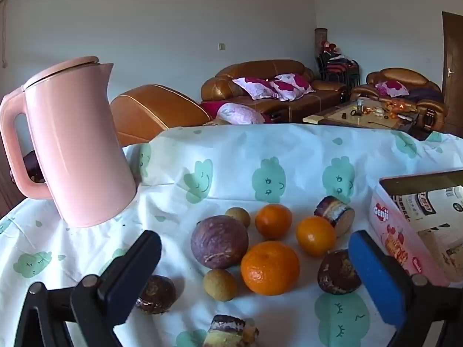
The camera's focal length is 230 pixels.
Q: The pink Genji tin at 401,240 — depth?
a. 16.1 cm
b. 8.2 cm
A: a.
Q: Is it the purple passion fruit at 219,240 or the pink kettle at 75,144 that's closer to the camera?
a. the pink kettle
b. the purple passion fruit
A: b.
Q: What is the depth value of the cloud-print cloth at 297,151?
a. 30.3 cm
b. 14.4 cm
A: a.
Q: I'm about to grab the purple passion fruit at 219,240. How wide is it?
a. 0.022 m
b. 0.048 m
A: b.
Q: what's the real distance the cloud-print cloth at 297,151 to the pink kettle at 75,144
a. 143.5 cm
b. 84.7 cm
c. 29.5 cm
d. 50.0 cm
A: c.
